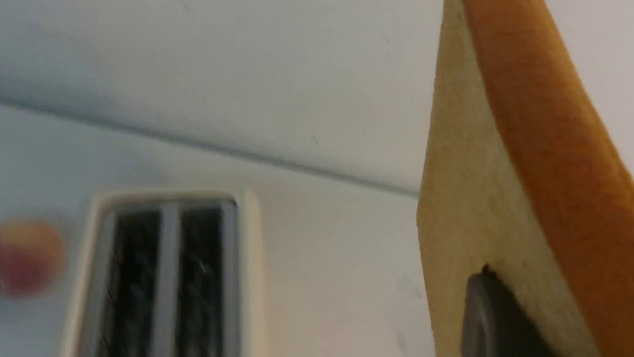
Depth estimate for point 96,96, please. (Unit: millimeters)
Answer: About 676 mm.
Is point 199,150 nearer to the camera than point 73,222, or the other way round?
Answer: Point 73,222.
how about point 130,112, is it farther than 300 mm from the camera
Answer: Yep.
